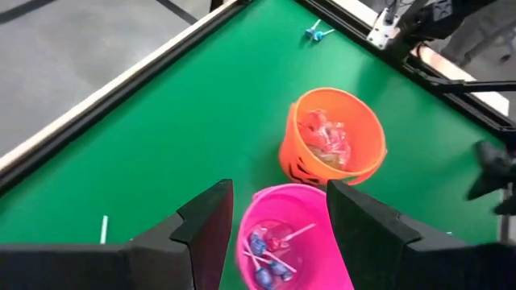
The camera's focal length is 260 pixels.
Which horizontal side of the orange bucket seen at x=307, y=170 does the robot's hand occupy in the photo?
Left
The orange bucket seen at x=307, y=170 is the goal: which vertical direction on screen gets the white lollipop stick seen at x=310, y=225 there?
Up
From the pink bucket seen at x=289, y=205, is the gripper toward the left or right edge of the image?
Left
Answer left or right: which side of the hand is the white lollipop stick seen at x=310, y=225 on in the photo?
Right
